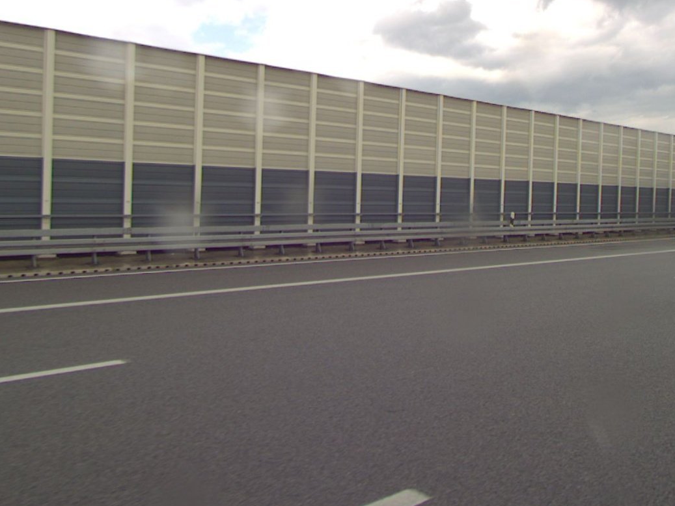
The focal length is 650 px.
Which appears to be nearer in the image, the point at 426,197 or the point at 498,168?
the point at 426,197

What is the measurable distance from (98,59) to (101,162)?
2495 mm

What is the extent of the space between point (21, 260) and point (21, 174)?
1.95 meters

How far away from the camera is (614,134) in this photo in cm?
3235

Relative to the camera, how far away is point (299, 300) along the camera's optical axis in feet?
33.0

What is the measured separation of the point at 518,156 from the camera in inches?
1077

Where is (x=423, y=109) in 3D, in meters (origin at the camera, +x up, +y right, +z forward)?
(5.09, 3.17, 23.48)

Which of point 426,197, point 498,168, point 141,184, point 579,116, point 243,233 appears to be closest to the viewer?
point 141,184

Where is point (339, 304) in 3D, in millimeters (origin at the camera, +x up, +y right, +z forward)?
(-723, 24, 9663)

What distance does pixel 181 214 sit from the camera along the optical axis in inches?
691

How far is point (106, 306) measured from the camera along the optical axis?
9430 mm

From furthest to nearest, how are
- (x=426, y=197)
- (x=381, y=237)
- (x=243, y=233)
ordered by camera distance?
(x=426, y=197)
(x=381, y=237)
(x=243, y=233)

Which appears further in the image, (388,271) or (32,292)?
(388,271)

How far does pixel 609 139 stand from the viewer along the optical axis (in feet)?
105

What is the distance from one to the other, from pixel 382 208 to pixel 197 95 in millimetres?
7815

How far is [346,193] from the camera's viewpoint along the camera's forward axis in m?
21.5

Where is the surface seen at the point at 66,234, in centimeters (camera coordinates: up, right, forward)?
(42, -618, 1474)

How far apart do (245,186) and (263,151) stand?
1206mm

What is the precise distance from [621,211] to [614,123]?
14.2 ft

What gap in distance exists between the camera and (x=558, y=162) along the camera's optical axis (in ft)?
95.7

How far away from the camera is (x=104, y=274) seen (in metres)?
13.7

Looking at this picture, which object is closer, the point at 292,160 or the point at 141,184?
the point at 141,184

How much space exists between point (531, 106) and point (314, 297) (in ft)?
66.7
